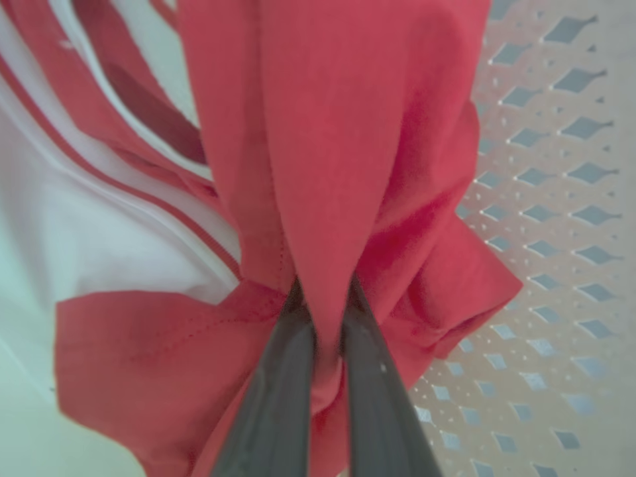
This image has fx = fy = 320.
Prompt: If I'm looking through this camera, how far away is the surface at (16,451) in millimetres? Leave out the unit.
Response: 117

Prompt: What's the range from the camera to the surface at (64,437) in millimetres? Leave out the unit.
Response: 124

Prompt: From this vantage point, how far off is the surface at (33,455) in millimetres? Leave out the unit.
Response: 120

Prompt: Quick one: depth of the surface at (2,408) in millimetres? Leave out the unit.
Response: 114

Prompt: Find the depth of the surface at (50,441). In millimetres, please. Leave out the unit.
Response: 122

